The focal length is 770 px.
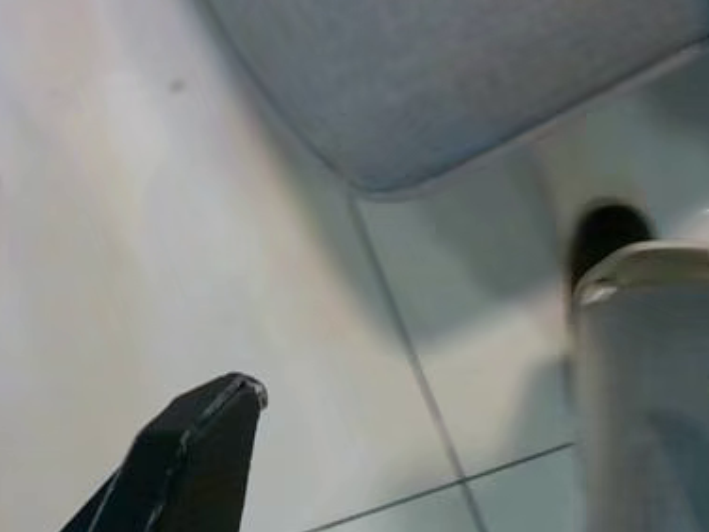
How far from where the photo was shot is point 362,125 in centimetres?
30.2

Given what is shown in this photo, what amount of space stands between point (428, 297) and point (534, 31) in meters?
0.390

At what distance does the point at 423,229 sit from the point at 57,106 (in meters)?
0.369

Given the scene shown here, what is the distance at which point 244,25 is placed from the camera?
31.1 centimetres

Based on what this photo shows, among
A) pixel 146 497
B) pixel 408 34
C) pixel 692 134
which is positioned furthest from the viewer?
pixel 692 134

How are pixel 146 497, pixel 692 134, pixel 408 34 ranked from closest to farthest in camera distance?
pixel 146 497, pixel 408 34, pixel 692 134

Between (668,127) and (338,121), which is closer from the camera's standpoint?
(338,121)

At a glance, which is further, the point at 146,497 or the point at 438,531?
the point at 438,531

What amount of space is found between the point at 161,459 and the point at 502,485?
2.043 ft

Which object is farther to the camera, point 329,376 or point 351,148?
point 329,376

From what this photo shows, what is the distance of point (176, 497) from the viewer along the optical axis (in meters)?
0.080

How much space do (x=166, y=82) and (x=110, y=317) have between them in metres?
0.229

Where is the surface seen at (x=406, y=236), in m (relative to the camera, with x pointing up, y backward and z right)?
(0.024, -0.649, 0.045)

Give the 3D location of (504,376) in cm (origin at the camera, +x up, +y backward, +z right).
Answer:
(-9.5, -64.3, 12.8)

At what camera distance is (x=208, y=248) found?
722 mm

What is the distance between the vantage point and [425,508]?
2.243ft

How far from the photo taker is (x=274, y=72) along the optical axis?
12.21 inches

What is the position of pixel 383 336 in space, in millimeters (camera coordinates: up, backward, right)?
(-63, -671, 26)

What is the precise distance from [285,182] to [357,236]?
3.32 inches

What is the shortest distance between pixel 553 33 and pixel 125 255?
0.562 meters

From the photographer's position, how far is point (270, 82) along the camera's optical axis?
312 mm

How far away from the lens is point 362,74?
29.8 cm

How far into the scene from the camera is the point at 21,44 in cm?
76.1
